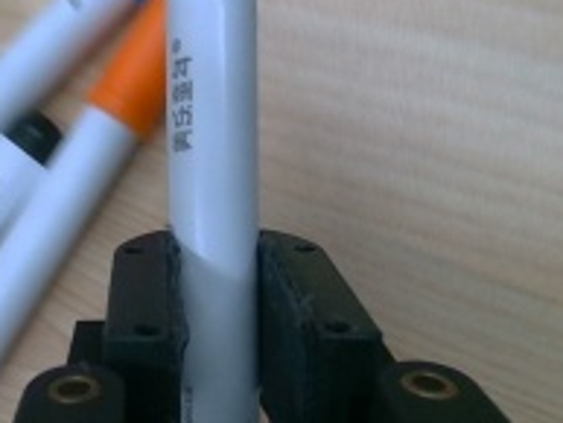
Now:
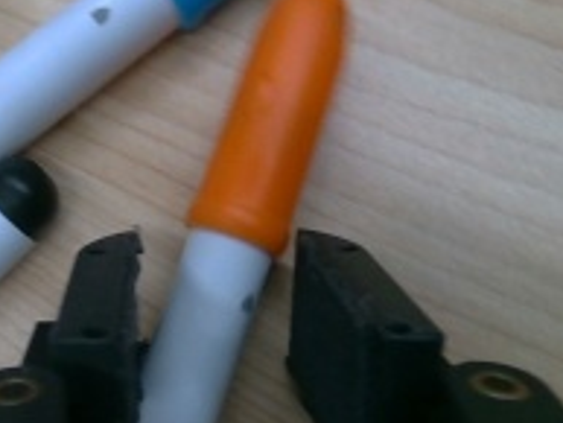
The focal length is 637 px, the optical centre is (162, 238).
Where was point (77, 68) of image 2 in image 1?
[65, 46]
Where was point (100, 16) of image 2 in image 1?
[75, 3]
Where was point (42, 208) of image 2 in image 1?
[51, 145]
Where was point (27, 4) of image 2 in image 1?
[25, 6]
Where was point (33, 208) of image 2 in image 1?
[44, 146]
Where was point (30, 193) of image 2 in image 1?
[42, 136]
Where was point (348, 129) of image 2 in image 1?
[269, 66]
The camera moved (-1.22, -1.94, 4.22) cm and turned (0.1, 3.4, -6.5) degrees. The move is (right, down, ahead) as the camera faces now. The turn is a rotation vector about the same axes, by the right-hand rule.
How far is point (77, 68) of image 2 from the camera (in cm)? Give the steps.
In image 1: (65, 46)
Lens distortion: small
Corrected for the turn = (65, 46) rotated by (-0.1, -3.4, 6.5) degrees = (49, 33)
Disparity in y = 33 − 68 = -35 px
Pixels from centre = 33 − 238 = -205 px
Depth = (focal length × move down − pixels from centre × move ahead) ÷ disparity = (637 × (-1.94) − (-205) × 4.22) ÷ (-35) = (-1235.78 − (-865.1)) ÷ (-35) = -370.68 ÷ (-35) = 10.6 cm
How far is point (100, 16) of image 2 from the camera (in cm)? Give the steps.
In image 1: (75, 3)
Lens distortion: small
Corrected for the turn = (75, 3) rotated by (-0.1, -3.4, 6.5) degrees = (64, -8)
Disparity in x = 64 − 100 = -36 px
Pixels from centre = 64 − 162 = -98 px
Depth = (focal length × move right − pixels from centre × move ahead) ÷ disparity = (637 × (-1.22) − (-98) × 4.22) ÷ (-36) = (-777.14 − (-413.56)) ÷ (-36) = -363.58 ÷ (-36) = 10.1 cm
